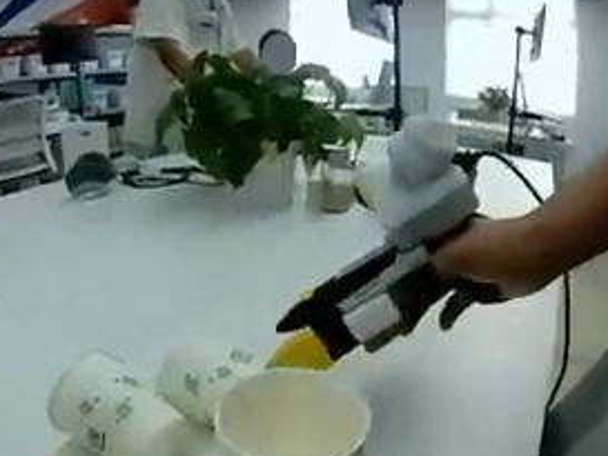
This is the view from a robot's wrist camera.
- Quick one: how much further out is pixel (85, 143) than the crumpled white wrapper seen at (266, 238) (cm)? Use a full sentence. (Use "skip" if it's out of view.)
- skip
- Where in the image do you see a potted plant, and how far from the camera (in cm)? (Use "skip" if it's out of view.)
- (246, 119), 79.6 cm
- please estimate depth for pixel (450, 228)
Report lengths in cm. Use a full sentence.
- The camera sees pixel (450, 228) at a depth of 30.3 cm.
